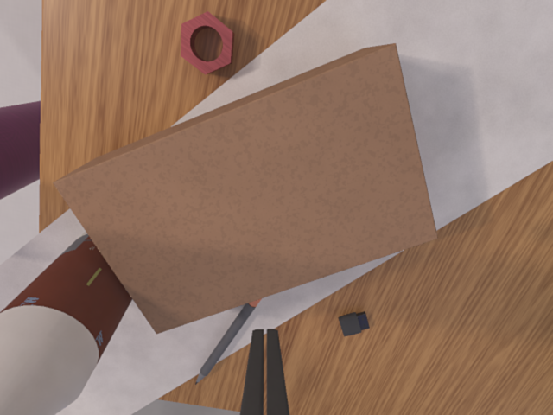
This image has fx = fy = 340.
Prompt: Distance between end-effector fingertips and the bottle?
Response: About 13.2 cm straight-line.

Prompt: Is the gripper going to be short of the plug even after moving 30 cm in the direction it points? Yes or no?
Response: No.

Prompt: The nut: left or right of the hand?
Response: For the nut, it's left.

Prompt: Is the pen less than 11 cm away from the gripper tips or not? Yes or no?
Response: No.

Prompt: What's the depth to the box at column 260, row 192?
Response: It's 21.1 cm away.

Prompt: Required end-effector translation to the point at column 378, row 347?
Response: Travel 11.3 cm right, 18.3 cm down and 17.8 cm forward.

